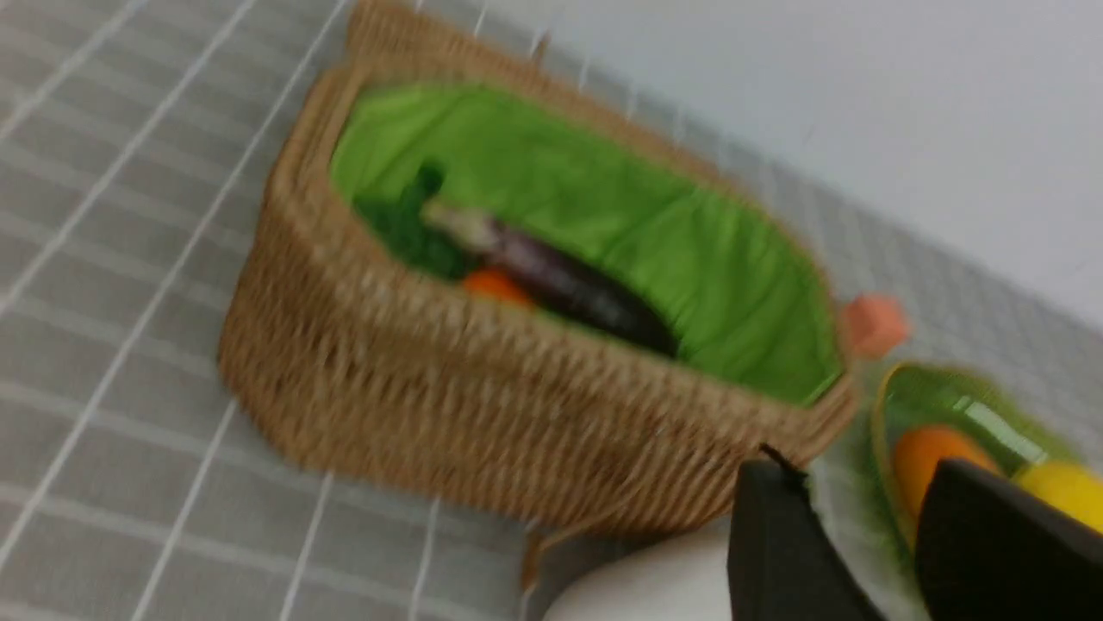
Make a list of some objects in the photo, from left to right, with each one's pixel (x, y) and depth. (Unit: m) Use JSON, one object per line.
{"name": "wicker basket", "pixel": [349, 360], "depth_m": 0.280}
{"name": "green vegetable", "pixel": [398, 223], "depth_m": 0.361}
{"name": "orange fruit", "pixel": [487, 282], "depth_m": 0.373}
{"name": "purple eggplant", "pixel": [562, 283], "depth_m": 0.387}
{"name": "pink block", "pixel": [877, 323], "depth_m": 0.571}
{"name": "green bowl", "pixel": [911, 395], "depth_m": 0.572}
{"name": "yellow fruit", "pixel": [1070, 488], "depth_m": 0.551}

